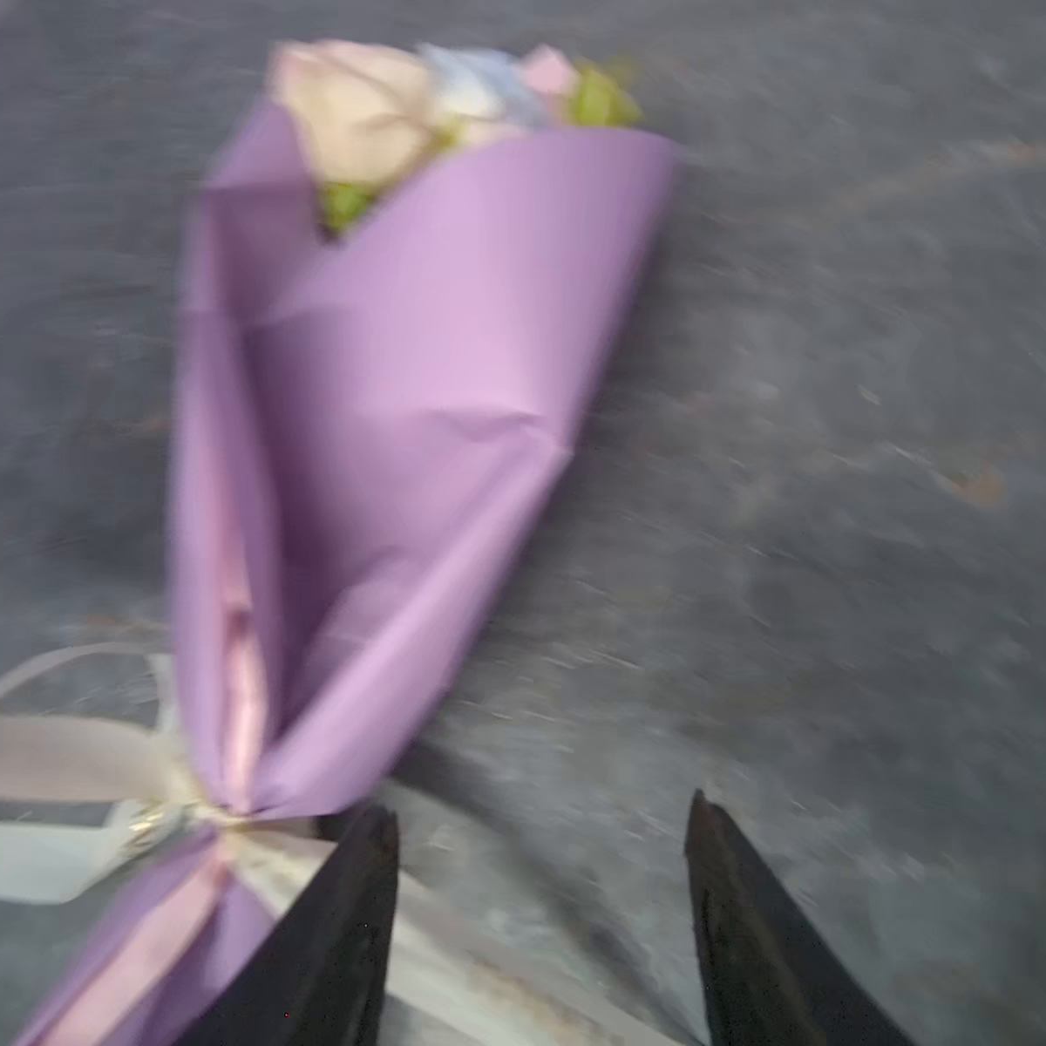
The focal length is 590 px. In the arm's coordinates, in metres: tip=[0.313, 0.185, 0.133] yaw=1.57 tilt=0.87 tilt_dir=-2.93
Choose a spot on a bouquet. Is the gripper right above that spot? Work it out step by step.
Bouquet: pixel (357, 110)
Where the gripper would land: (620, 790)
Error right in the picture: about -0.082 m
Error up in the picture: about 0.236 m
Picture right, in the arm's axes = (cos(yaw), sin(yaw)) = (cos(1.57), sin(1.57)) = (0.001, 1.000)
Picture up, in the arm's axes = (-sin(yaw), cos(yaw)) = (-1.000, 0.001)
Move = error right * picture right + error up * picture up = -0.082 * (0.001, 1.000) + 0.236 * (-1.000, 0.001) = (-0.236, -0.082) m
New position = tip + move = (0.313, 0.185) + (-0.236, -0.082) = (0.077, 0.103) m
Length of the move = sqrt((-0.236)^2 + (-0.082)^2) = 0.250 m
Lined up (within 0.02 m)? 0.250 >= 0.02, so no
